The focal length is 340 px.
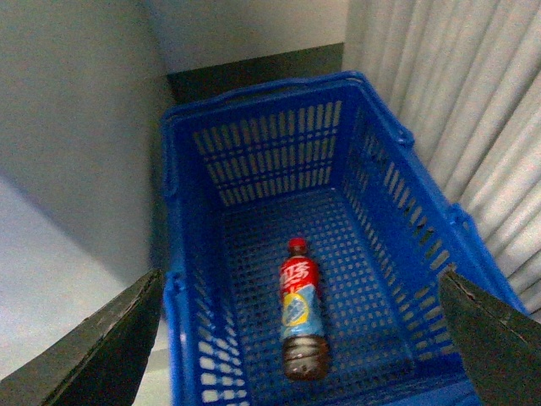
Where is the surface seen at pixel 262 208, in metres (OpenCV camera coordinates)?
(-0.017, 0.003, 0.689)

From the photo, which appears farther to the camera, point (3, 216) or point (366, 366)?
point (366, 366)

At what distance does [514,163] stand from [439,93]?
15.9 centimetres

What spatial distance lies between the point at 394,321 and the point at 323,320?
0.115m

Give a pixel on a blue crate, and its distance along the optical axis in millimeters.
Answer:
(372, 169), 536 millimeters

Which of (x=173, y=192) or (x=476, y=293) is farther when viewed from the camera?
(x=173, y=192)

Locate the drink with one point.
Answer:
(300,309)

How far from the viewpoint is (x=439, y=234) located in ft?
1.259

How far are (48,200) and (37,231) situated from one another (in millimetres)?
26

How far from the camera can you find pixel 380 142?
0.481m

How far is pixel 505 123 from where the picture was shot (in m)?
0.376

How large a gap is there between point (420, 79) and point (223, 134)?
0.313m

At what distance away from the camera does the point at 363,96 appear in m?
0.499

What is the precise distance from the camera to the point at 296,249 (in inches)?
23.93

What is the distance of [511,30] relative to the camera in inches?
12.92

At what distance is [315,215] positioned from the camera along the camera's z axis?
0.674 metres

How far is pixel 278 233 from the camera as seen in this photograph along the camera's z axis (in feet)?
2.147

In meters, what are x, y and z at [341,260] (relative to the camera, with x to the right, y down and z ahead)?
(0.130, 0.098, 0.615)

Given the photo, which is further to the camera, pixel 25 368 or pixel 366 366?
pixel 366 366
